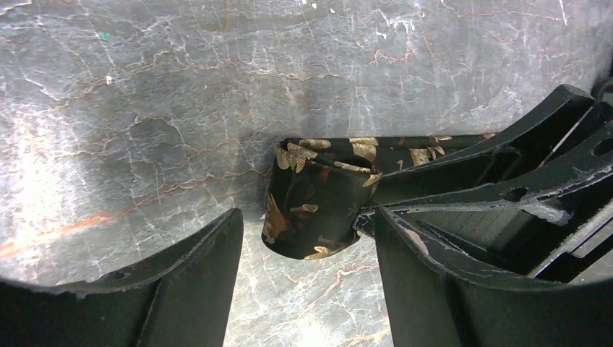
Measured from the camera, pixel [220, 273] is 0.109 metres away.
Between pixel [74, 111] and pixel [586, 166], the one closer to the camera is pixel [586, 166].
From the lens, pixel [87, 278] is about 0.147 metres away.
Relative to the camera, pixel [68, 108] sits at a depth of 0.134 metres.
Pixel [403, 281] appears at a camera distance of 0.100 metres.
